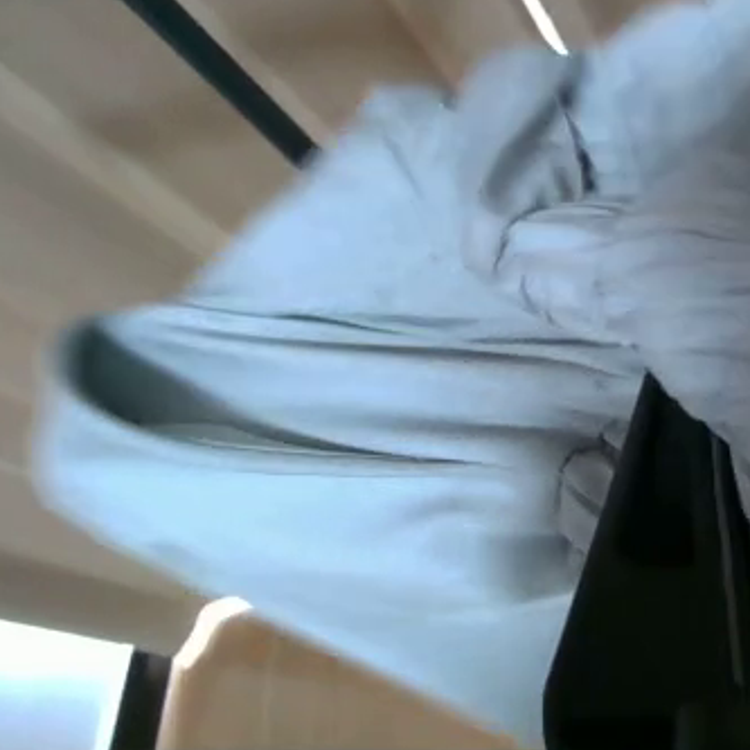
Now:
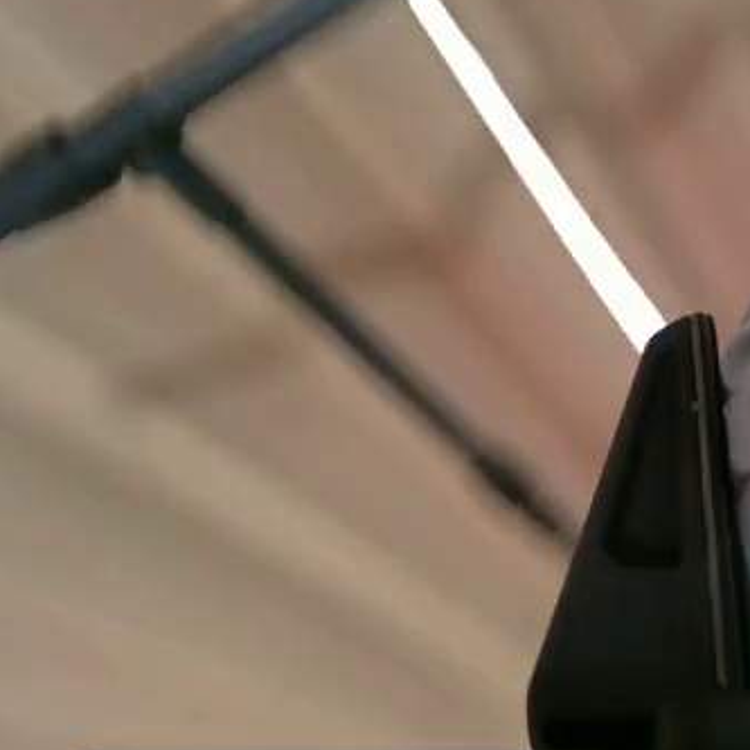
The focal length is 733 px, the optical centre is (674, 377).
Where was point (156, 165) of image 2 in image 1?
out of view
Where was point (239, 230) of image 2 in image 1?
out of view
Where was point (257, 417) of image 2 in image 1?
[219, 175]
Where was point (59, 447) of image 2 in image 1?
[27, 176]
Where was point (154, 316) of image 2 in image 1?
[108, 58]
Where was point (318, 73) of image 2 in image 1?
out of view
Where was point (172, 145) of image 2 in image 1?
out of view
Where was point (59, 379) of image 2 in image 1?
[18, 109]
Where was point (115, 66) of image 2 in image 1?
out of view
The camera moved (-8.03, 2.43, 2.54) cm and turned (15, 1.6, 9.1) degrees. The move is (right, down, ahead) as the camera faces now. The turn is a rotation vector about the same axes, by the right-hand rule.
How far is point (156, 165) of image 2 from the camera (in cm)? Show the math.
In image 1: out of view, so can't triangulate
Depth ≈ 32.8 cm
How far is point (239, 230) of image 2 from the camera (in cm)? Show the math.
In image 1: out of view, so can't triangulate
Depth ≈ 35.9 cm
